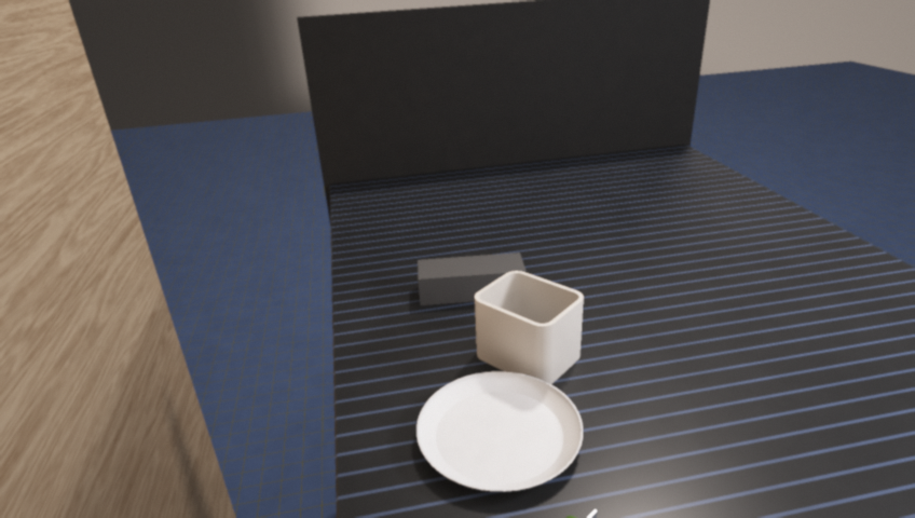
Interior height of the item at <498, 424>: 1.0 centimetres
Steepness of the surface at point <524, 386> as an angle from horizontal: 31°
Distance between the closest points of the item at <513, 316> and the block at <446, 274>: 5.4 centimetres
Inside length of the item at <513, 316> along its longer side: 7.7 centimetres
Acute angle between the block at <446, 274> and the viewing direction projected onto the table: 88°
